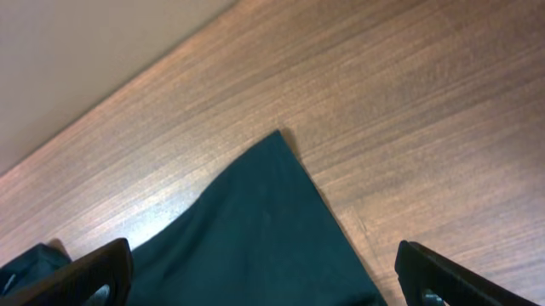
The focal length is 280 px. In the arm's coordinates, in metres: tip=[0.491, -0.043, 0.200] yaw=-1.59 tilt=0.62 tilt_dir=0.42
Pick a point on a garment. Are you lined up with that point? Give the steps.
Garment: at (254, 250)
Spot straight below the gripper: (327, 209)
Offset right in the image ≈ -0.082 m
Offset up in the image ≈ -0.049 m
Image right, in the arm's axes = (cos(yaw), sin(yaw)) = (cos(-1.59), sin(-1.59)) = (-0.019, -1.000)
Image up, in the arm's axes = (-sin(yaw), cos(yaw)) = (1.000, -0.019)
Move = offset right · image right + offset up · image up = -0.082 · (-0.019, -1.000) + (-0.049) · (1.000, -0.019) = (-0.047, 0.083) m
New position = tip + move = (0.491, -0.043) + (-0.047, 0.083) = (0.444, 0.040) m
Length of the move = √((-0.047)² + 0.083²) = 0.095 m
Lined up (within 0.02 m)? 0.095 ≥ 0.02, so no
